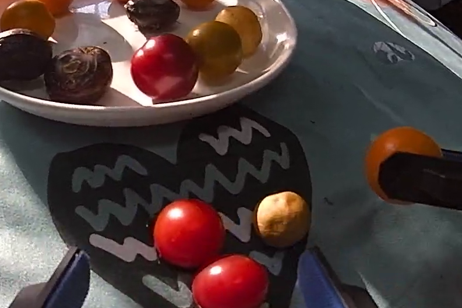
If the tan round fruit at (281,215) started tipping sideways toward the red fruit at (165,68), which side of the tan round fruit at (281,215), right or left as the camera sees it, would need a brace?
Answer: Left
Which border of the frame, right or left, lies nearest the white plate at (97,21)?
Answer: Left
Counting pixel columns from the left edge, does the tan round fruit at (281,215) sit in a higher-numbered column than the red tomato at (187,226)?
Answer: Yes
